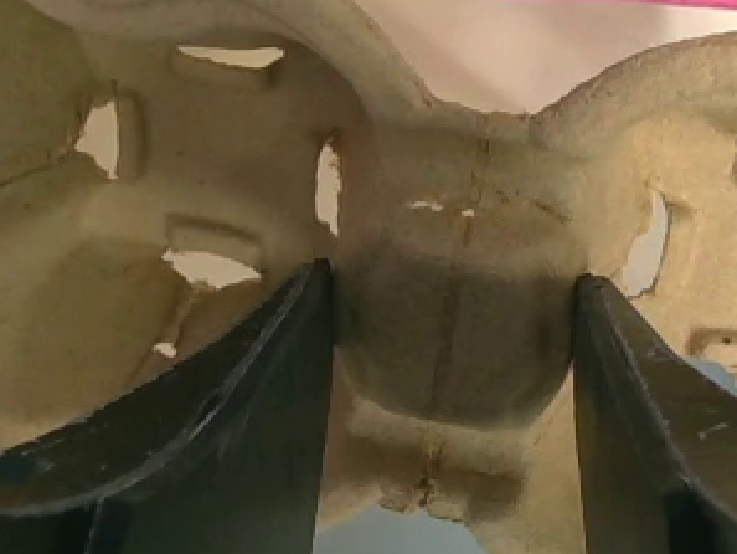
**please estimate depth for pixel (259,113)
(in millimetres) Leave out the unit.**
167

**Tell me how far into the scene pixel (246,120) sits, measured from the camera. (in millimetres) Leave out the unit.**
169

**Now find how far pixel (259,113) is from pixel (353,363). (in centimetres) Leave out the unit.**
4.6

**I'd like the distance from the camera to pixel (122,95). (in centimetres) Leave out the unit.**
17.7

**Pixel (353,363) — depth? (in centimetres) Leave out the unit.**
15.3

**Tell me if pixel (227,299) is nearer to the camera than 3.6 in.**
No.

